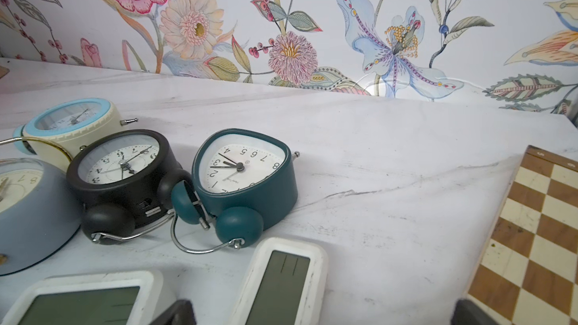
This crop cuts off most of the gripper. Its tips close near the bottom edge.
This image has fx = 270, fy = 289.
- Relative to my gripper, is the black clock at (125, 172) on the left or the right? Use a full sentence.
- To center on the black clock at (125, 172), the arm must translate left.
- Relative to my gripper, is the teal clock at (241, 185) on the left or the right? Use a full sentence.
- To center on the teal clock at (241, 185), the arm must translate left.
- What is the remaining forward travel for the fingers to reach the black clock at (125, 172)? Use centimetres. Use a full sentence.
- The fingertips would draw level with the black clock at (125, 172) after a forward move of 14.4 centimetres.
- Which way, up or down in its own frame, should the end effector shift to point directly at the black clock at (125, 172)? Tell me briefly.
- Go down.
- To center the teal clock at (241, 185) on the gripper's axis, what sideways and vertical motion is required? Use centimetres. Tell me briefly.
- Shift 6.7 centimetres left and 2.3 centimetres down.
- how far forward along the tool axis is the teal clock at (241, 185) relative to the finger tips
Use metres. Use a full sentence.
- In the pointing direction, the distance still to close between the jaws and the teal clock at (241, 185) is 0.125 metres.
